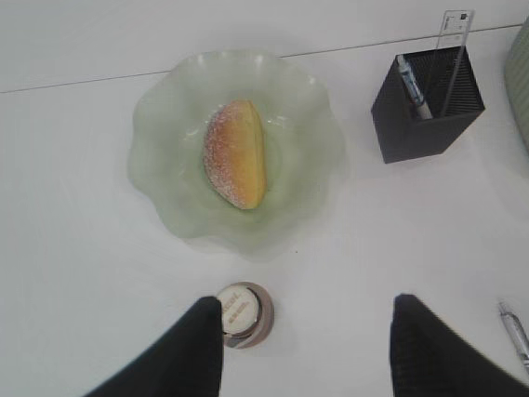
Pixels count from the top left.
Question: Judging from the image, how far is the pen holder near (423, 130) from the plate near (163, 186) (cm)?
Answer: 27 centimetres.

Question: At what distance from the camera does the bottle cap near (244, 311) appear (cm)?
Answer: 31 centimetres.

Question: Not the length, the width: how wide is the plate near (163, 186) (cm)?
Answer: 22 centimetres.

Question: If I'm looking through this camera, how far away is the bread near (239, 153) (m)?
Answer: 0.45 metres.

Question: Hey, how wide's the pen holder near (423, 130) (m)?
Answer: 0.12 metres.

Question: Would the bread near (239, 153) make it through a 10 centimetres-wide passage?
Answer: Yes.

